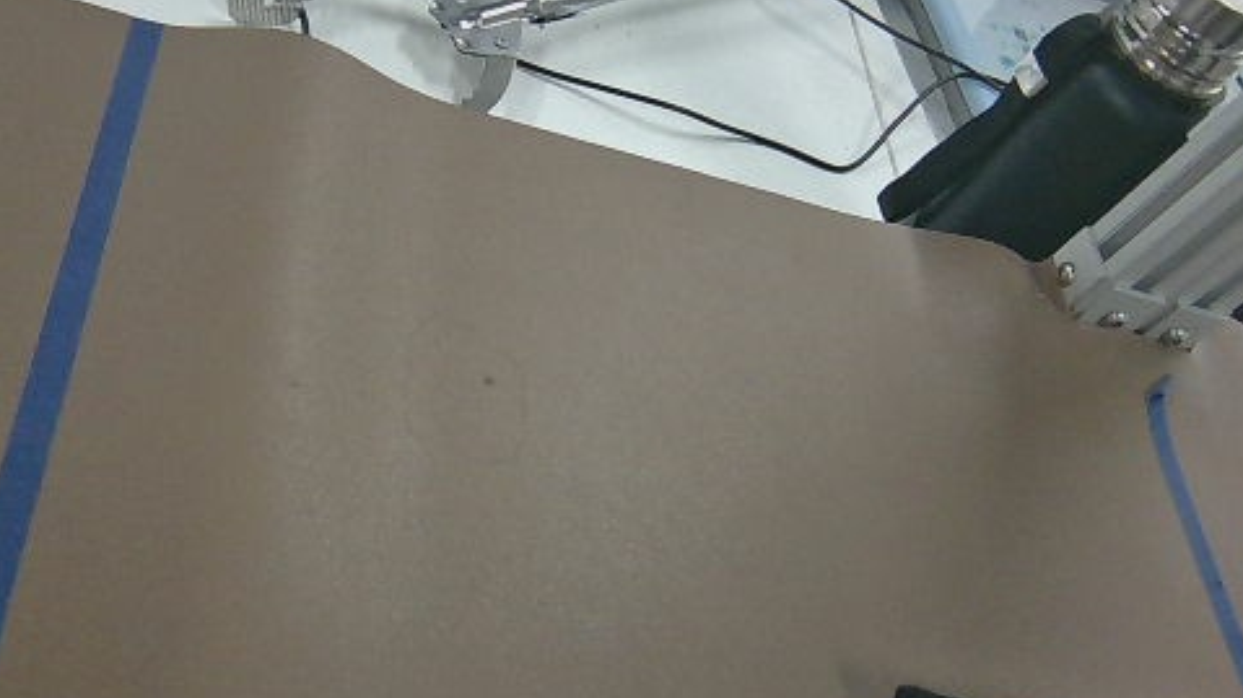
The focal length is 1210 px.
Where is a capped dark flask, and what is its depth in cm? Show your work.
Position in the image: (1070, 131)
Edges: (1033, 54), (1148, 175)
Size in the image = √((1148 − 1033)² + (175 − 54)²) = 167 px
True size ≈ 6.5 cm
Distance = focal length × true size ÷ size in the image = 1210 × 6.5 ÷ 167 = 47.1 cm
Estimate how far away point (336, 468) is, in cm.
32.8
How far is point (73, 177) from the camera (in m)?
0.351
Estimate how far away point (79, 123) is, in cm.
36.3
